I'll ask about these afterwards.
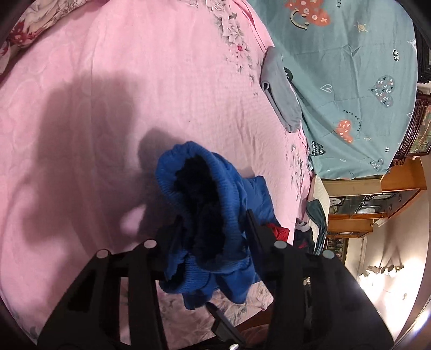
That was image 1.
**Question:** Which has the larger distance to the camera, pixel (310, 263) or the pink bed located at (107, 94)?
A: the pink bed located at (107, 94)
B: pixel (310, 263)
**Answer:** A

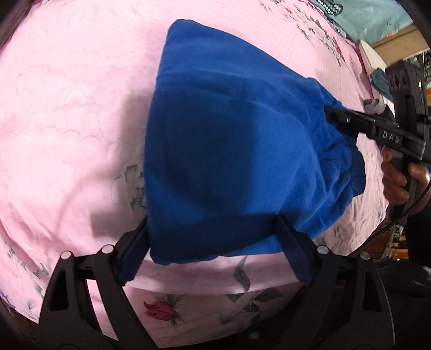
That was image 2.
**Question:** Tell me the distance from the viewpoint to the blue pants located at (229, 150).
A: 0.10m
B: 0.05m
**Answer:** A

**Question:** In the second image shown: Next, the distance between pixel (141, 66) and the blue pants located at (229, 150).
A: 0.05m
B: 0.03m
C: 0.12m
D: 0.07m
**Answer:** C

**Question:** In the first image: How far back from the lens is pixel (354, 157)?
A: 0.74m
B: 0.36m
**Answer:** A

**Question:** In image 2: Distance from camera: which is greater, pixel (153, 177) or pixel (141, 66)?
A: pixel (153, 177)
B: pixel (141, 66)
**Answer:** B

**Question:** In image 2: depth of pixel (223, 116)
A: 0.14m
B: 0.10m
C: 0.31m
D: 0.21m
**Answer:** B

